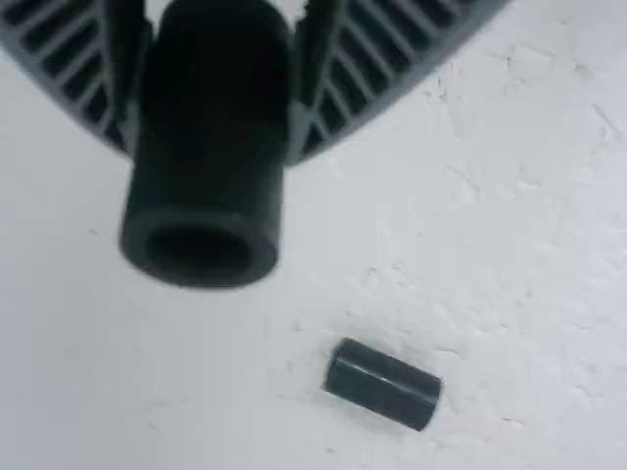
Prompt: What is the distance between the camera and the spot at (x=442, y=417)? Use a full sentence.
Response: The estimated depth of the spot at (x=442, y=417) from the camera is 10.0 inches.

